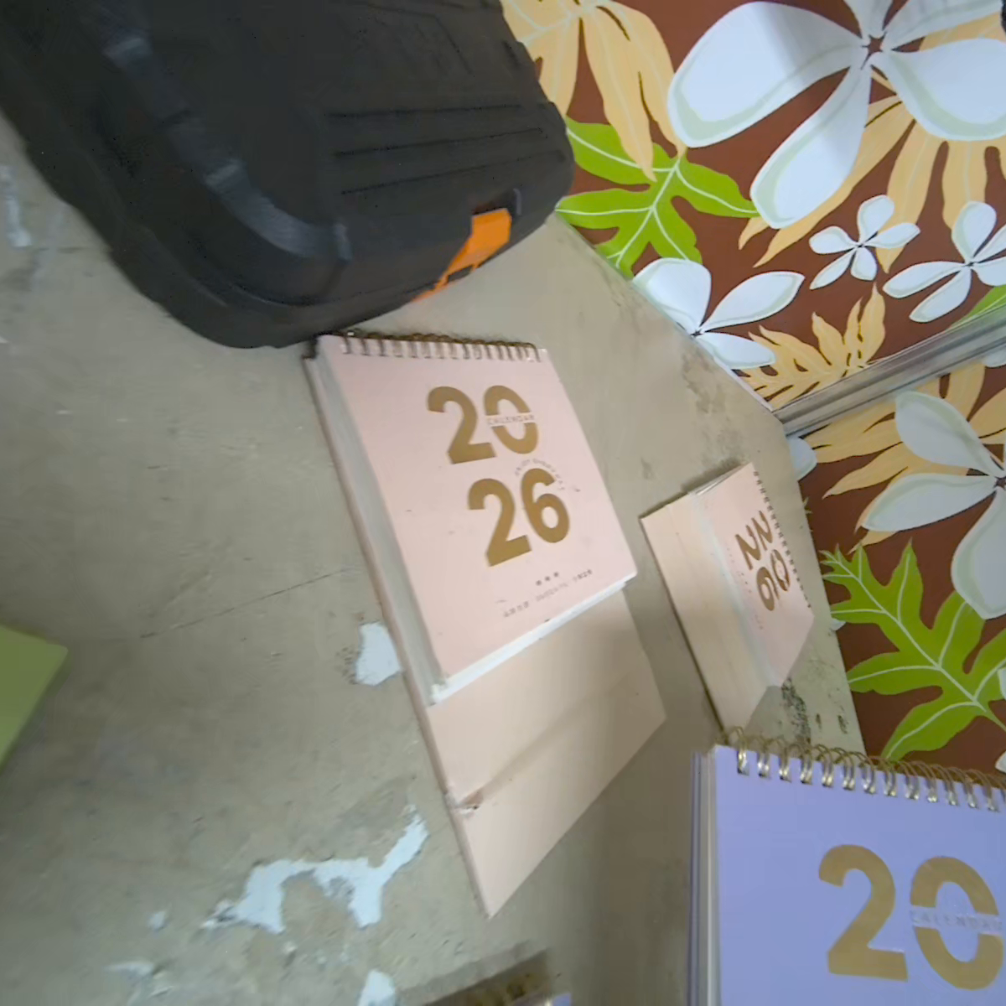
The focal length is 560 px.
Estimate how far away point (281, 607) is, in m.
0.17
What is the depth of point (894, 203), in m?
0.49
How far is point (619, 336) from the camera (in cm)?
42.3
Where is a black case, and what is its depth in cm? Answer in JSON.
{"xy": [301, 155], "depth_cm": 16.6}
